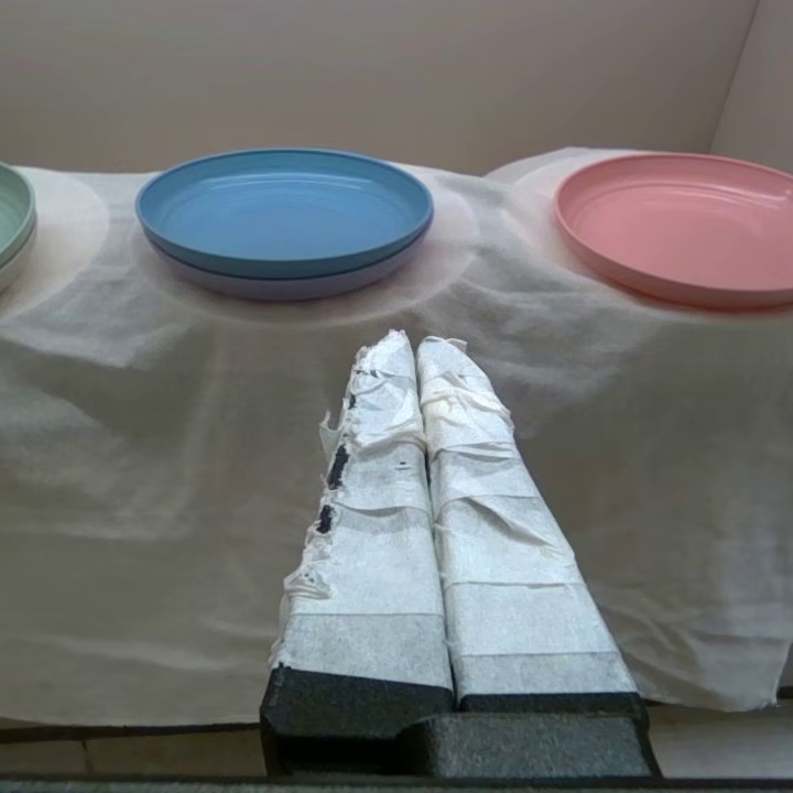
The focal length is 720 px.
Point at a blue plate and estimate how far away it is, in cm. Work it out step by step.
Location: (262, 213)
Edges: (138, 214), (432, 214)
Size in the image = 432 - 138 = 294 px
Real size ~ 19.3 cm
Depth = focal length * real size / size in the image = 720 * 19.3 / 294 = 47.3 cm
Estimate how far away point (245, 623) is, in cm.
44.0
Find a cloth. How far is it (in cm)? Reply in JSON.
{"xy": [13, 491], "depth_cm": 40.8}
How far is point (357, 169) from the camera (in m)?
0.540
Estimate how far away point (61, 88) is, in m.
0.630
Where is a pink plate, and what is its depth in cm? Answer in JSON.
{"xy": [713, 232], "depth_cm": 49.8}
